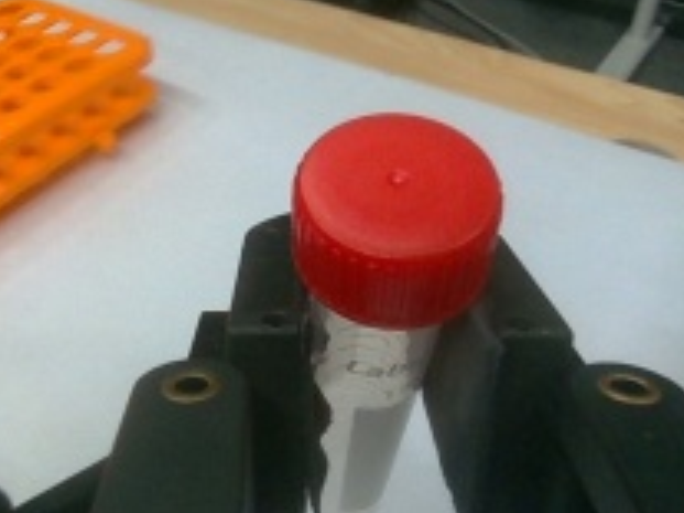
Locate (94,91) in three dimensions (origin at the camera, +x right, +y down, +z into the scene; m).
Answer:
(-0.129, -0.086, 0.363)

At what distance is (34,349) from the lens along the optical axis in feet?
0.975

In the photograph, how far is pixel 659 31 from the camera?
5.541 ft

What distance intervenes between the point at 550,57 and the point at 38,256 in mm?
1536

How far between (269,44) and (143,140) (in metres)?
0.125

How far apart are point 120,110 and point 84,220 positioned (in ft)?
0.234

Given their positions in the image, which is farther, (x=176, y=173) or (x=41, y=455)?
(x=176, y=173)

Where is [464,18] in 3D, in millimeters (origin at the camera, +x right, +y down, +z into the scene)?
(301, -593, 1794)

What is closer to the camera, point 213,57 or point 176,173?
point 176,173

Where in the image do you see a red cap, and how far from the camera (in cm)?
[391,220], 6.4 cm

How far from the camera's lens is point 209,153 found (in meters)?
0.391

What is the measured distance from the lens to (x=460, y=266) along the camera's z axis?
0.214 ft

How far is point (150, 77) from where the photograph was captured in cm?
44.8

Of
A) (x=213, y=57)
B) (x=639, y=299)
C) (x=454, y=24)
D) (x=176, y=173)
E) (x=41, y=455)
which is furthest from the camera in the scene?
(x=454, y=24)

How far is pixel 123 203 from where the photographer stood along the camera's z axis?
363mm

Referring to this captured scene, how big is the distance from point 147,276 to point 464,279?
0.279 meters

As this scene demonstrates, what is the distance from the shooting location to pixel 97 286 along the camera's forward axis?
32.3cm

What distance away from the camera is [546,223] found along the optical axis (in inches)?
13.90
